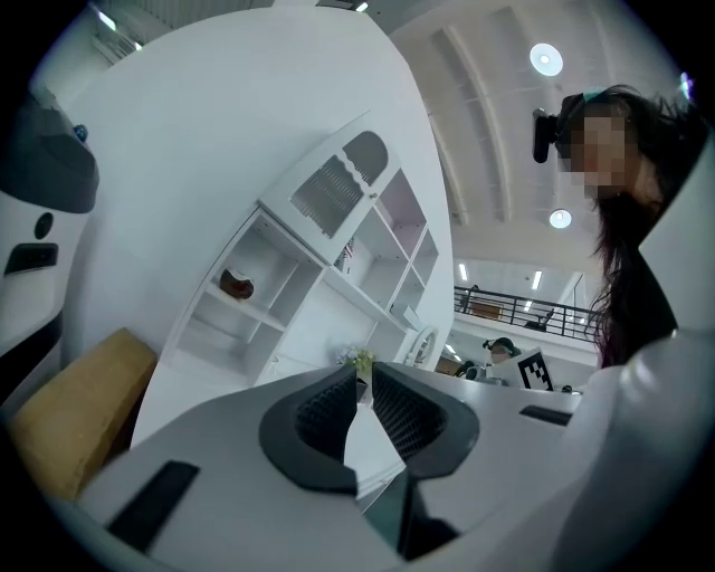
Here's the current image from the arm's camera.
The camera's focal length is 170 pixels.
Next: pixel [449, 165] or pixel [368, 188], which is closer to the camera?

pixel [368, 188]

the depth at pixel [277, 236] (centimeters)?

50.6

Farther one, pixel [334, 335] or pixel [447, 268]?

pixel [447, 268]

Estimate depth: pixel [467, 227]. Give it in centimeters.

564.3

